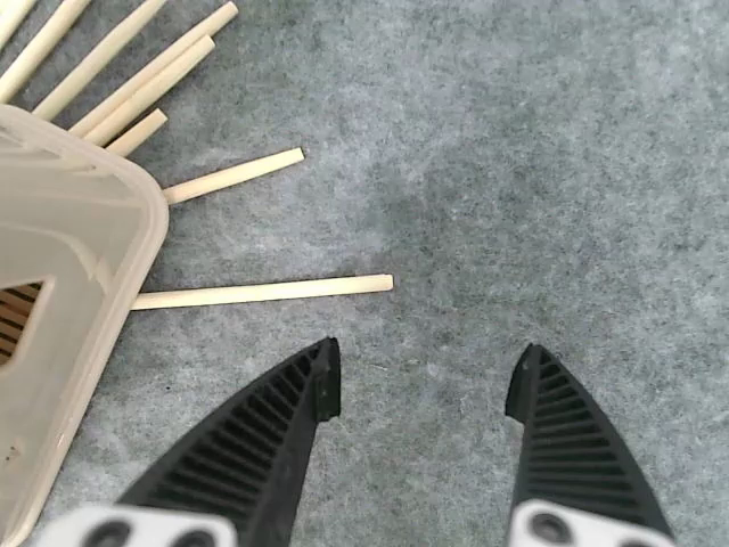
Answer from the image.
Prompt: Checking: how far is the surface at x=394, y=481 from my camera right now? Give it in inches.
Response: 7 inches.

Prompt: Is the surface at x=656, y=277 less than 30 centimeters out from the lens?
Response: Yes.

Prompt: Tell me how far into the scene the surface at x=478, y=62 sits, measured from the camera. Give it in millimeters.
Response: 171 millimeters.

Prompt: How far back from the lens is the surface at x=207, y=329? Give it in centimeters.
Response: 18 centimeters.

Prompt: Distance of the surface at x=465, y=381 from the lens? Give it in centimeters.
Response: 17 centimeters.

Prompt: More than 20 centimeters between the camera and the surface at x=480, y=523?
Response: No.

